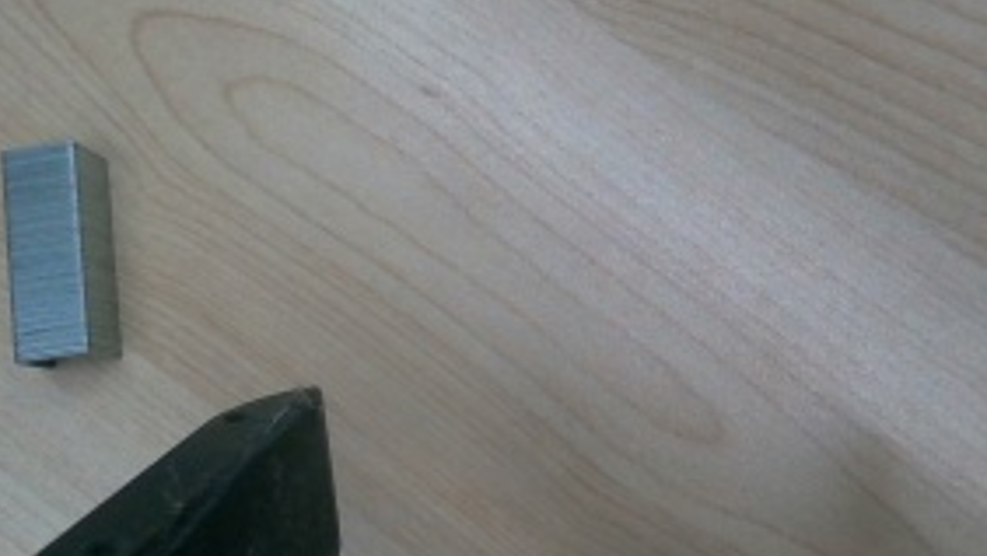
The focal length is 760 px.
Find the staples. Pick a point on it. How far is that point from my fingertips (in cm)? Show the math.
Where the fingertips would meet: pixel (671, 428), depth ≈ 11.2 cm
Staples: pixel (57, 253), depth ≈ 12.3 cm
Ahead = object depth − fingertip depth = 12.3 − 11.2 = 1.1 cm
Right of the fingertips ≈ -9.9 cm
Down from the fingertips ≈ -2.8 cm
Straight-line distance = √(ahead² + right² + down²) = √(1.1² + (-9.9)² + (-2.8)²) = 10.3 cm
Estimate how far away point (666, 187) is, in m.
0.128
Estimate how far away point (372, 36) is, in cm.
13.3
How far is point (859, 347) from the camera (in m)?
0.124
